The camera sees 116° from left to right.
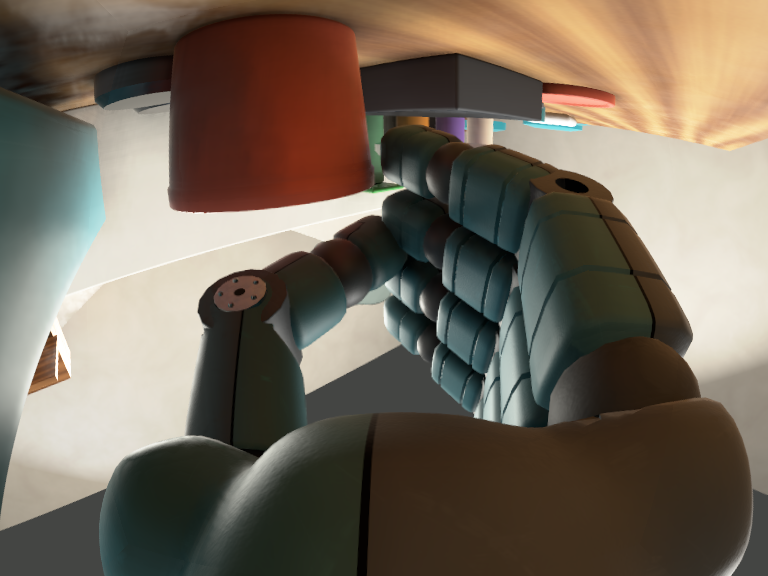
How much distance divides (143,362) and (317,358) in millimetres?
1252

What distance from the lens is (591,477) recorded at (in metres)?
0.031

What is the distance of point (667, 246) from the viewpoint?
5.583ft

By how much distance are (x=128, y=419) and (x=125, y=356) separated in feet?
1.362

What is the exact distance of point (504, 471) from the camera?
29 mm

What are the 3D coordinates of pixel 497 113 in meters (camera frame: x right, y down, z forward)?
(0.068, -0.105, 0.204)

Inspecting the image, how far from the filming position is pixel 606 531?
2.5cm

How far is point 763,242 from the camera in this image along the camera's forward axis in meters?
1.251

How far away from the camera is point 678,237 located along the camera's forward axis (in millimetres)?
1638

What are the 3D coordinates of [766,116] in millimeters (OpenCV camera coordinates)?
(243, -109, 134)

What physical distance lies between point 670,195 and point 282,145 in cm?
223.3

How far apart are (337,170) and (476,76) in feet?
0.381

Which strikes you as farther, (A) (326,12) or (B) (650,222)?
(B) (650,222)

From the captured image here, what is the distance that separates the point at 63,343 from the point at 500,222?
1.817m

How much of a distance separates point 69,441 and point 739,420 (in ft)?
13.042

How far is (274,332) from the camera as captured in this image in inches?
4.33

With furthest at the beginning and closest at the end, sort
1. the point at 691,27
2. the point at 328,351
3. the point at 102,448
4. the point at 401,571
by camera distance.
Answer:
the point at 328,351 → the point at 102,448 → the point at 691,27 → the point at 401,571

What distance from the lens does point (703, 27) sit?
62 millimetres

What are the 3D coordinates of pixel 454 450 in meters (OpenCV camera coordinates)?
(0.006, 0.015, 0.032)

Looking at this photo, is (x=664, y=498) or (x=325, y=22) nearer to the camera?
(x=664, y=498)

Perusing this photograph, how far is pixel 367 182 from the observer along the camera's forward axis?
0.139 metres

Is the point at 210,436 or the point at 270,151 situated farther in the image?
the point at 270,151

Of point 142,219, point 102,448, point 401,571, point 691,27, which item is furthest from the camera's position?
point 102,448
